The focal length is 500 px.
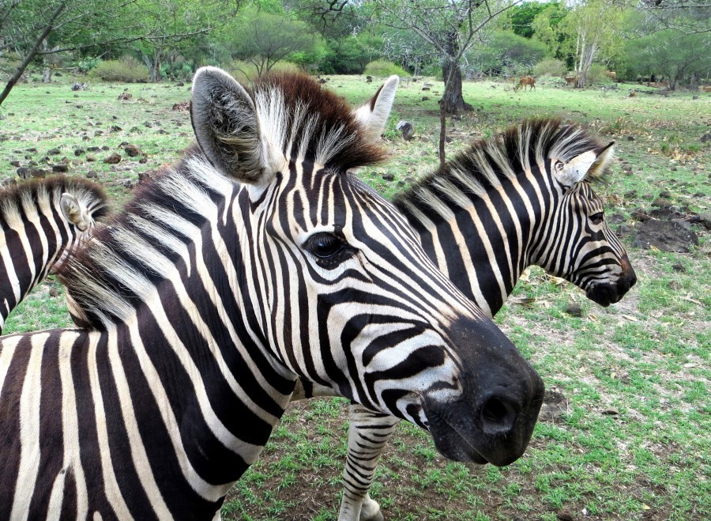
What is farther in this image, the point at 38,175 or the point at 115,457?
the point at 38,175

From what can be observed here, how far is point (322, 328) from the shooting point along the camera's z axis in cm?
160

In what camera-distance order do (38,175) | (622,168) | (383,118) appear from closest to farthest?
(383,118)
(38,175)
(622,168)

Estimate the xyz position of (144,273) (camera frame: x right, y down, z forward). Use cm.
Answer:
(-79, 5, 188)

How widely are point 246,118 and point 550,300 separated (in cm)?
629

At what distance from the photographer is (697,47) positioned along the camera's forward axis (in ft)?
116

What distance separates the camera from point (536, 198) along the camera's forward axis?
3852mm

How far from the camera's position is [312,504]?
3.91 m

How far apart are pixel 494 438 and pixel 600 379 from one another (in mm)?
4691

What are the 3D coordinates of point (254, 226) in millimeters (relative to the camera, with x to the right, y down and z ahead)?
(-348, -117, 1727)

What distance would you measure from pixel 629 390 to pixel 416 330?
4.77 metres

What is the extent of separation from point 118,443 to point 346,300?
3.07ft

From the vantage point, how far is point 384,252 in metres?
1.60

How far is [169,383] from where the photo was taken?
5.85 ft

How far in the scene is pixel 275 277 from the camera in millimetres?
1663

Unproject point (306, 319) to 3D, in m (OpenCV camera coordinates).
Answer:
(-0.16, 0.19, 1.61)

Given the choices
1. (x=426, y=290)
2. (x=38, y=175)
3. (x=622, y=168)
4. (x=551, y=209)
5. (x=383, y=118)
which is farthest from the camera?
(x=622, y=168)

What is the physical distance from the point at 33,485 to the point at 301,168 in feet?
4.40

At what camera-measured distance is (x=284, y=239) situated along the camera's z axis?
1651 mm

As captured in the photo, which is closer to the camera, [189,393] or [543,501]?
[189,393]

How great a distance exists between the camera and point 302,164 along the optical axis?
1769 mm

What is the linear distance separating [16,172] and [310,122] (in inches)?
420

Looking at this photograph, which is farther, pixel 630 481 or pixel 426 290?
pixel 630 481
